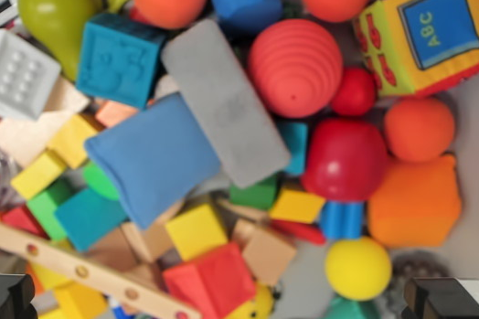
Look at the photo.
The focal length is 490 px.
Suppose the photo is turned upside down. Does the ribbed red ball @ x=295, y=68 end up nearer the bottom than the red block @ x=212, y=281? yes
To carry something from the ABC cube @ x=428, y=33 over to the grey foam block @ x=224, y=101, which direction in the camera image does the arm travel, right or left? left
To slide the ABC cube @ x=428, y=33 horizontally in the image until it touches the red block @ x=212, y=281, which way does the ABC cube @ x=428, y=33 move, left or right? left
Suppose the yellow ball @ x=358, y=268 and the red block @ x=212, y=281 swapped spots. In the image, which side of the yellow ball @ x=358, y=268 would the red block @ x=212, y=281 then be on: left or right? right
